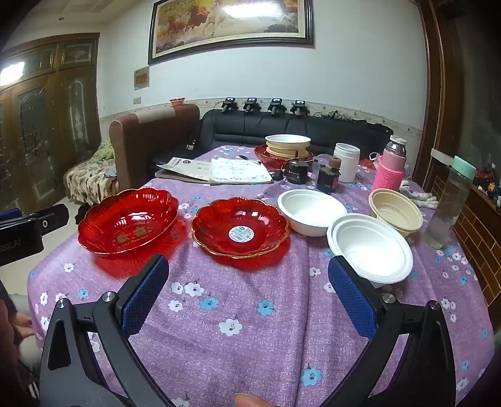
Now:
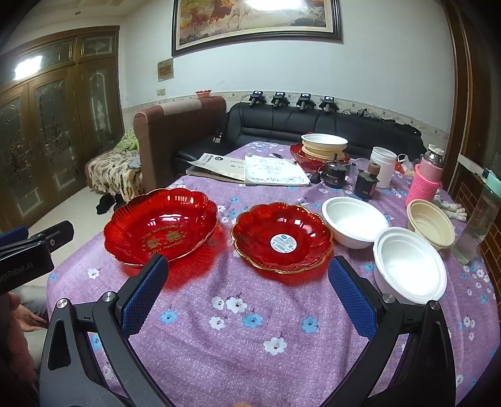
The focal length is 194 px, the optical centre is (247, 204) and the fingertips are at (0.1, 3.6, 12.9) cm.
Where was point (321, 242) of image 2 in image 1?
[277, 231]
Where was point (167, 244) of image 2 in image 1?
[134, 238]
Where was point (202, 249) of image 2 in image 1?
[164, 241]
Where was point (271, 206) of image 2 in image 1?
[231, 201]
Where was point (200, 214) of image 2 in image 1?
[165, 210]
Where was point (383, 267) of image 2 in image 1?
[338, 251]
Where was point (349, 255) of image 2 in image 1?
[307, 242]
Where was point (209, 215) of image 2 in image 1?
[171, 210]
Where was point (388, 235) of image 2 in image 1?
[344, 221]
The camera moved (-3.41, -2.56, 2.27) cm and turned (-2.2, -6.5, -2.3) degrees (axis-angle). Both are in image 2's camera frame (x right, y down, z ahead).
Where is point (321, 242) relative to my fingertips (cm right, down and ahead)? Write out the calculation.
Match in image 1: (277, 231)
Lens distortion: too large to triangulate
Estimated depth ≈ 28.8 cm
Right of the camera ≈ 11.6 cm
Down from the camera ≈ 6.0 cm
From the fingertips = (right, down, depth) - fingertips = (11.6, 6.0, 28.8) - (0.1, 3.6, 12.9) = (11.5, 2.4, 15.9) cm
Would closing now pinch that exact spot? no
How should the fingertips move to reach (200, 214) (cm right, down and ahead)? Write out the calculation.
Match in image 1: (165, 210)
Lens distortion: small
Corrected for the turn = (165, 210) rotated by (2.2, 6.5, 2.3) degrees = (190, 200)
Shift in y = 200 - 214 = -14 px
Pixels from centre = 200 - 204 = -4 px
Depth = (focal length * move down - pixels from centre * move ahead) / shift = (194 * (-2.56) - (-4) * 2.27) / (-14) = (-496.64 - (-9.08)) / (-14) = -487.56 / (-14) = 34.8 cm
Right of the camera ≈ -8.7 cm
Down from the camera ≈ 1.8 cm
From the fingertips = (right, down, depth) - fingertips = (-8.7, 1.8, 34.8) - (0.1, 3.6, 12.9) = (-8.8, -1.8, 21.9) cm
Would closing now pinch that exact spot? no
